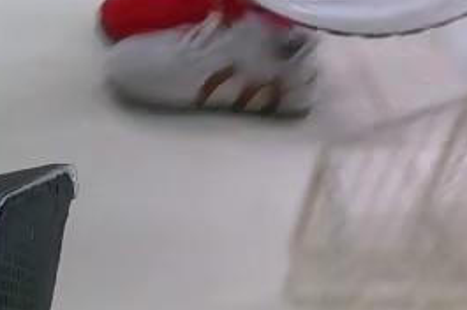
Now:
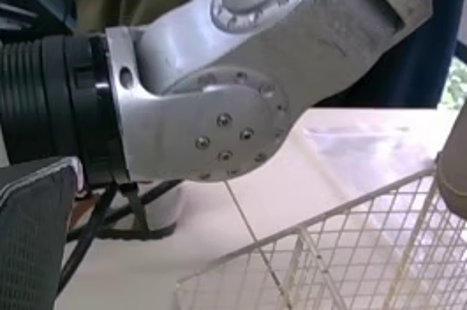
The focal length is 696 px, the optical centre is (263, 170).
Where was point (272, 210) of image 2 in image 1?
[412, 107]
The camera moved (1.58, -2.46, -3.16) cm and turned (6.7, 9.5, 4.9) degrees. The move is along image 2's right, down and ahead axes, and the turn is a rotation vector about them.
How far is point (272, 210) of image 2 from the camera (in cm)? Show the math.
Match in image 1: (412, 107)
Lens distortion: small
Corrected for the turn = (412, 107) rotated by (-6.7, -9.5, -4.9) degrees = (292, 182)
Shift in y = 182 − 210 = -28 px
Pixels from centre = 182 − 170 = 12 px
Depth = (focal length × move down − pixels from centre × move ahead) ÷ shift = (696 × (-2.46) − 12 × (-3.16)) ÷ (-28) = (-1712.16 − (-37.92)) ÷ (-28) = -1674.24 ÷ (-28) = 59.8 cm
